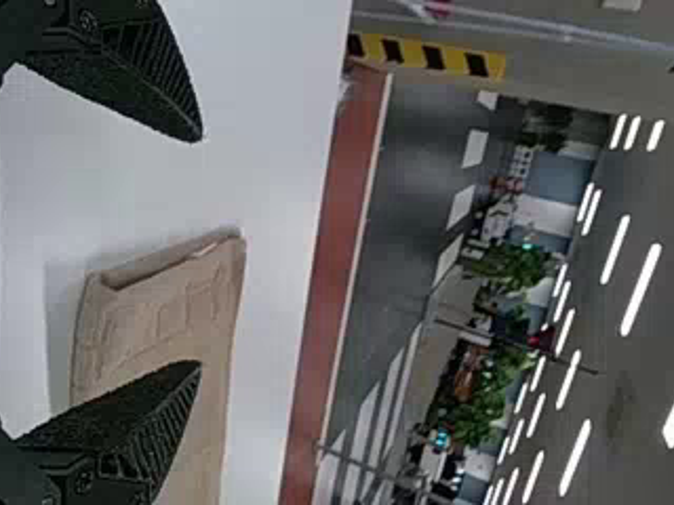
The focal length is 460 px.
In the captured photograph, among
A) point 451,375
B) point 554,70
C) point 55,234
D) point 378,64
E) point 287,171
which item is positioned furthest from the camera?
point 451,375

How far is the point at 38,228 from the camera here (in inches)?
11.15

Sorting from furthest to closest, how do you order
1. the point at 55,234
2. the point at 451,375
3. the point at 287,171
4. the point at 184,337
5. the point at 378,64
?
the point at 451,375 > the point at 378,64 > the point at 287,171 > the point at 184,337 > the point at 55,234

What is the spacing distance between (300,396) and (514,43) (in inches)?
95.44

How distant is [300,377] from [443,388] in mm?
10068

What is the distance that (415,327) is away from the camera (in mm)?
6607

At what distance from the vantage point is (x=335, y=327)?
334.3cm

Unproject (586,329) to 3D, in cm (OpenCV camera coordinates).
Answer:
(477.0, 147.3, 828.6)

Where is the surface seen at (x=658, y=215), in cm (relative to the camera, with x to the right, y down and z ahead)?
(440.8, -50.7, 583.7)

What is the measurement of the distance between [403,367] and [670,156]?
484.8 centimetres

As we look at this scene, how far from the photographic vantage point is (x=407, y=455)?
27.649 ft

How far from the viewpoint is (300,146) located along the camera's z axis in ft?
1.667

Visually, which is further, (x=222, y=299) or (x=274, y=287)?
(x=274, y=287)

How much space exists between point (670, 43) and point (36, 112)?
199.4 centimetres

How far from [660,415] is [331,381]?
3.123m

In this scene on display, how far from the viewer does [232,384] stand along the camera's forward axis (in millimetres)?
517

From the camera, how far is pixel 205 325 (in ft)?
1.361

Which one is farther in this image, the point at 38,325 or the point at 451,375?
the point at 451,375

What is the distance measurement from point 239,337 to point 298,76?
281 mm

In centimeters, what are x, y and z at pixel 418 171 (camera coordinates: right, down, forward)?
(79.0, -78.4, 435.4)

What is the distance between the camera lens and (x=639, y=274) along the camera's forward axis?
19.566ft

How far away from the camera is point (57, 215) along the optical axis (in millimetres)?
291

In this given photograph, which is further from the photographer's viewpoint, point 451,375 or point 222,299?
point 451,375
